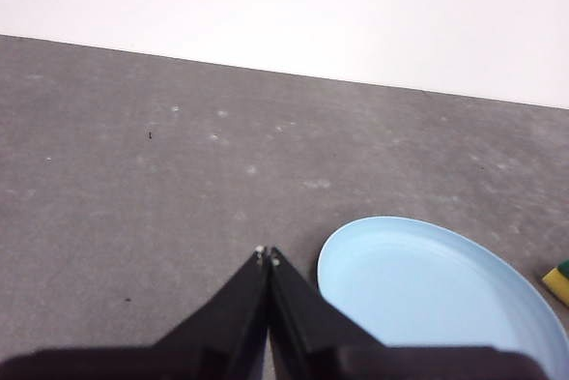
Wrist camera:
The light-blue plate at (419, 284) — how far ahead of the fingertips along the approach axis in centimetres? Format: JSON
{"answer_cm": 22.6}

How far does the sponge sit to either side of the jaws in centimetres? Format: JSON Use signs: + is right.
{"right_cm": 27.8}

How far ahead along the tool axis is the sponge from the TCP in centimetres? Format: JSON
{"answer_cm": 25.3}

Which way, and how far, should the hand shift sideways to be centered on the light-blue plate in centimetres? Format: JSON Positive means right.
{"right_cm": 13.9}

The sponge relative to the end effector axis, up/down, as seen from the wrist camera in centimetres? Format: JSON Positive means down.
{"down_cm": 17.9}

